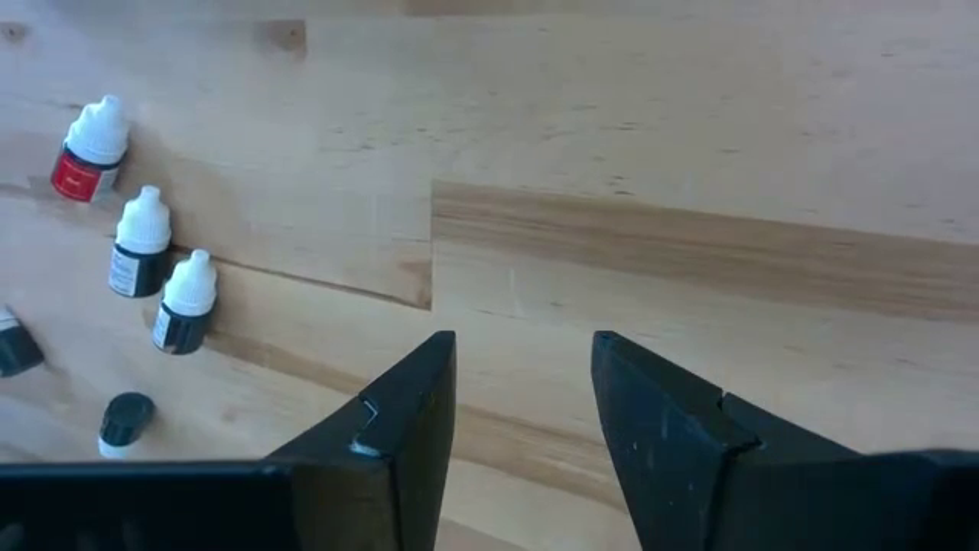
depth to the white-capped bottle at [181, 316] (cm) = 19
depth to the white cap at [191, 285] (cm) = 19
